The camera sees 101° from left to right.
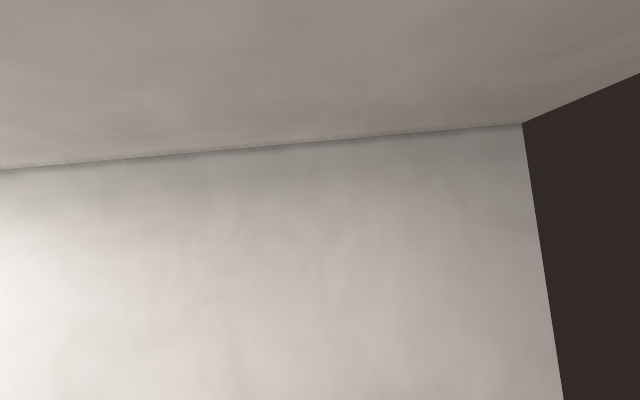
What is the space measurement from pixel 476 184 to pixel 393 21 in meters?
1.047

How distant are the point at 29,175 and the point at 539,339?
2.460 metres

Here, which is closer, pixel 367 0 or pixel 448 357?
pixel 367 0

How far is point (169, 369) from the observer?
3.779 feet

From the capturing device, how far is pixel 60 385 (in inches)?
44.11

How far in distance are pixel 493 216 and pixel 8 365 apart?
225.2 cm

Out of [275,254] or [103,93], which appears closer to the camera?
[103,93]

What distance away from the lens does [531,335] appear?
1264 millimetres

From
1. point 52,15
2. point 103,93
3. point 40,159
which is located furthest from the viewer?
point 40,159

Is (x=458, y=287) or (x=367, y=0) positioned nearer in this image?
(x=367, y=0)

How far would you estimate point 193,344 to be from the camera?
3.820 feet

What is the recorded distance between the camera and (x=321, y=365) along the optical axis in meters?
1.194

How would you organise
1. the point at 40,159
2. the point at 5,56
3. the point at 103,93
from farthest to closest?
the point at 40,159, the point at 103,93, the point at 5,56

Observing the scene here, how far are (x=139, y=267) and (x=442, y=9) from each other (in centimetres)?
139.1

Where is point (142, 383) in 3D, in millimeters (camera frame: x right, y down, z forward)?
(-767, 793, 1141)

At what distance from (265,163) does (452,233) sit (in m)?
0.952

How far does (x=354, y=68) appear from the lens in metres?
0.646

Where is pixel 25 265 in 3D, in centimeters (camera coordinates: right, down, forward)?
(-127.2, 28.3, 114.0)

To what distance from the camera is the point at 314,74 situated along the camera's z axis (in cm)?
65.4

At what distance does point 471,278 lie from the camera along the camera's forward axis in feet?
4.142

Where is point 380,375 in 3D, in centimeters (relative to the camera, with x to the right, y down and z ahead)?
(27.7, 80.3, 120.8)

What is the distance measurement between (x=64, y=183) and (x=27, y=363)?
2.540ft

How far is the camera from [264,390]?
1.172m
